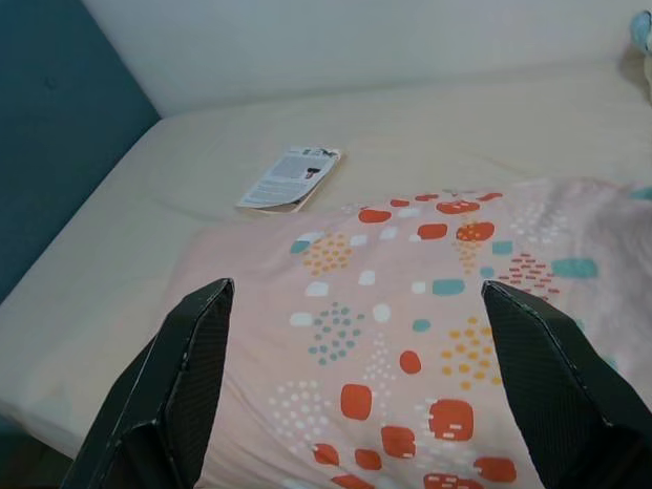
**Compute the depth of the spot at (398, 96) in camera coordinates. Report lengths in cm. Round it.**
about 92 cm

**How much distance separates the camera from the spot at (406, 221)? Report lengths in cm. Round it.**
about 48 cm

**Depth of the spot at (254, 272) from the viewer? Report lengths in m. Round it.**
about 0.51 m

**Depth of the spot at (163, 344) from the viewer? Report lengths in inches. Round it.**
about 3 in

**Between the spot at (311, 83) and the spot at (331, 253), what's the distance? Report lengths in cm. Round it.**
about 66 cm

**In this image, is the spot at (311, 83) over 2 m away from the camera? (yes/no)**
no

